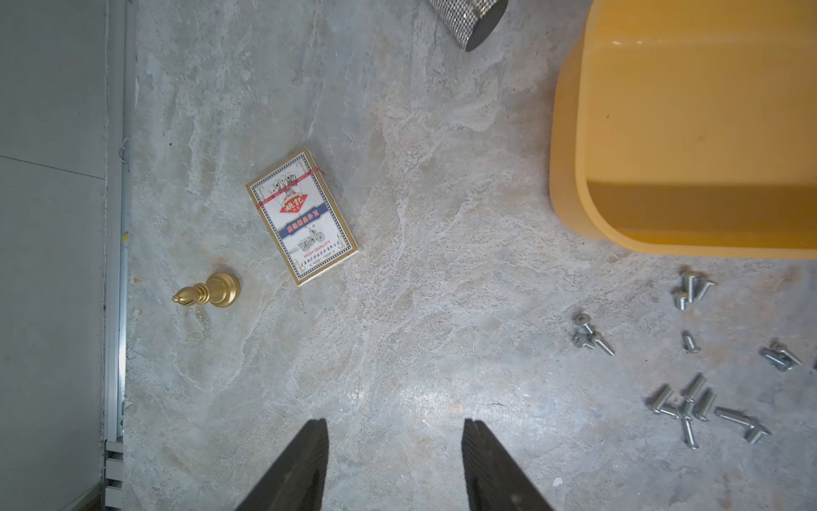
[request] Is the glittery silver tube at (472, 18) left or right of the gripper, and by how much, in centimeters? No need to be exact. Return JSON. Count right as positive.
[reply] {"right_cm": 5}
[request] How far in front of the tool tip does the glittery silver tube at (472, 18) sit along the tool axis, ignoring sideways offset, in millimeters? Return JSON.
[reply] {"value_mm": 179}
